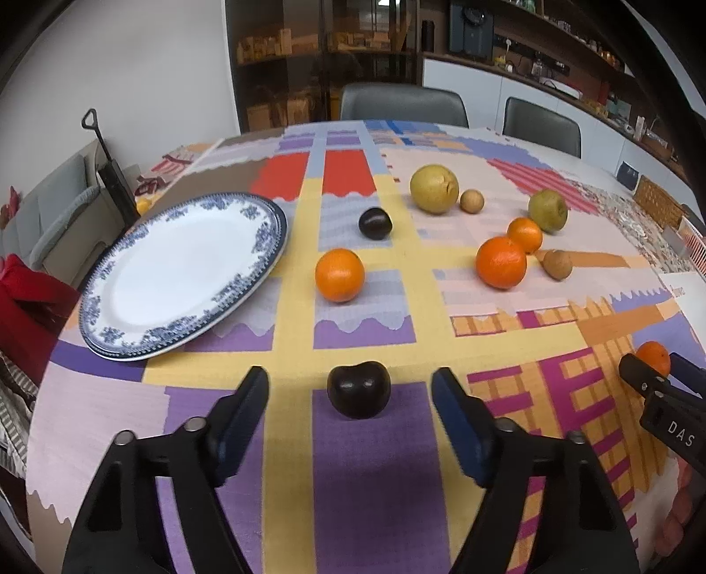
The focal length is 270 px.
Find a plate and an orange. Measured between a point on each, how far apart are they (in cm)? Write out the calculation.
Plate: at (187, 266), depth ≈ 20.1 cm
Orange: at (339, 272), depth ≈ 15.9 cm
Difference across the image ≈ 13.3 cm
Depth difference = 20.1 − 15.9 = 4.2 cm
Total distance = √(difference across the image² + depth difference²) = √(13.3² + 4.2²) = 13.9 cm
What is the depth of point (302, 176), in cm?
31.6
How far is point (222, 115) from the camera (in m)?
1.16
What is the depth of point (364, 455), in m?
0.11
